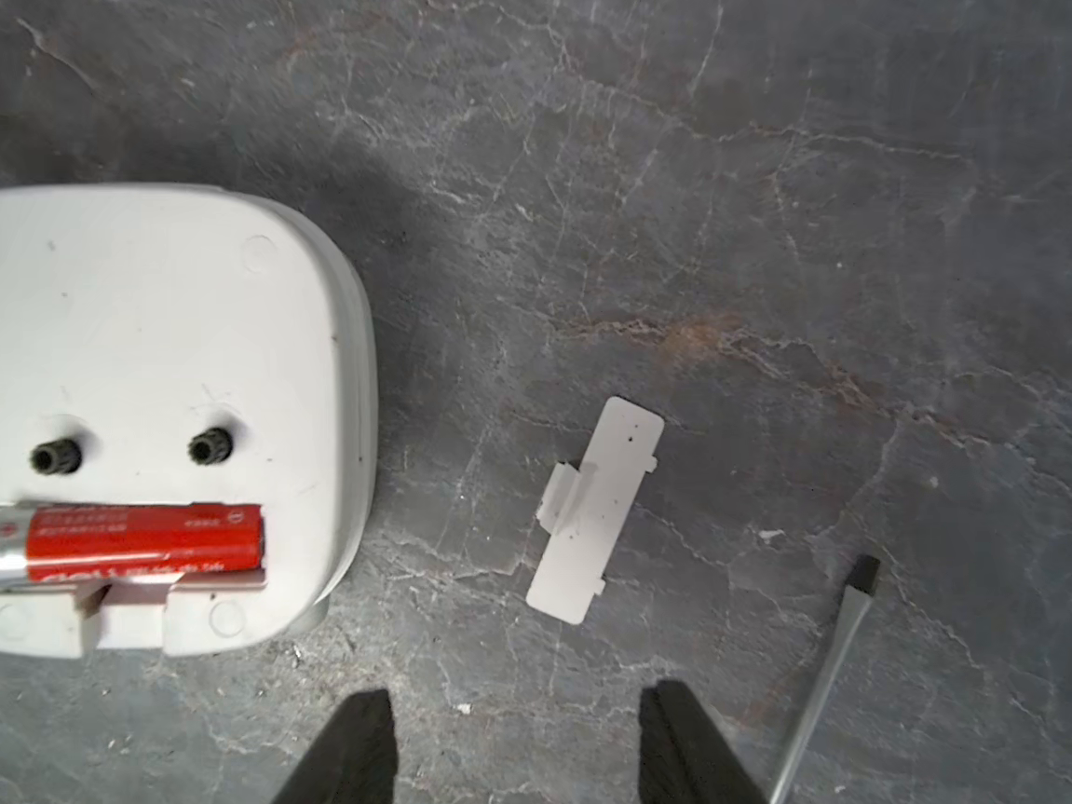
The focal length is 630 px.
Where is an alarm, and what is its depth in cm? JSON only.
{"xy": [100, 328], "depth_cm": 12.6}
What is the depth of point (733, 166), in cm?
16.8
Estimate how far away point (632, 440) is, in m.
0.17
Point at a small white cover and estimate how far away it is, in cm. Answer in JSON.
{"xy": [592, 510], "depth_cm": 17.0}
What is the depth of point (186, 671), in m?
0.17
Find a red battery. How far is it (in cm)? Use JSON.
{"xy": [129, 551], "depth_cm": 12.6}
